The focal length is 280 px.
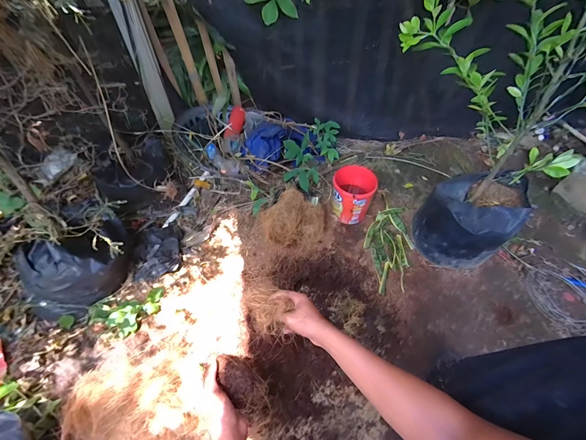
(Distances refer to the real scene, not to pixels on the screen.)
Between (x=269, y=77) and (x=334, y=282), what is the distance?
2.753 feet

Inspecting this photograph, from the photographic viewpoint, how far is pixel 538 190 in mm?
1164

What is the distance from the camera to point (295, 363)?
68.5 centimetres

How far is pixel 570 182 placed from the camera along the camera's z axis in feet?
3.392

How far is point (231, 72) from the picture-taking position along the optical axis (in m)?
1.136

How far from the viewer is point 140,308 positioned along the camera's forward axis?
0.790 m

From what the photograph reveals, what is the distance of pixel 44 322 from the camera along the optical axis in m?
0.771

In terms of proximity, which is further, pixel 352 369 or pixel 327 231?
pixel 327 231

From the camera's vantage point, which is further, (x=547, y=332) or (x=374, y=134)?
(x=374, y=134)

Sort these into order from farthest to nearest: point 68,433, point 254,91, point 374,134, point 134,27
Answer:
point 374,134, point 254,91, point 134,27, point 68,433

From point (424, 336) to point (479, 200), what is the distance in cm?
43.2

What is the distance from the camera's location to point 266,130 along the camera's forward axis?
3.488ft

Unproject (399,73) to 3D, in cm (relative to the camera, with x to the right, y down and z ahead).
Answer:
(44.3, -61.0, 116.4)

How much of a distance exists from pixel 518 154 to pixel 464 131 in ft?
1.071

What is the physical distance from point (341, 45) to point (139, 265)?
3.508 ft

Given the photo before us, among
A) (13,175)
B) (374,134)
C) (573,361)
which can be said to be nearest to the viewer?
(573,361)

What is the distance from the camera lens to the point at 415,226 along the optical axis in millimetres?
890

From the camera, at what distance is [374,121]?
128.6 centimetres

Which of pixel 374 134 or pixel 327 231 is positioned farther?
pixel 374 134

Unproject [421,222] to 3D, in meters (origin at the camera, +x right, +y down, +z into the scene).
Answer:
(0.393, 0.006, 0.858)

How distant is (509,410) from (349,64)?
1164mm

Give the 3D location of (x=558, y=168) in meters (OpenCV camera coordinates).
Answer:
(0.558, -0.109, 0.589)

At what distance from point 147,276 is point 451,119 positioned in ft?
4.592
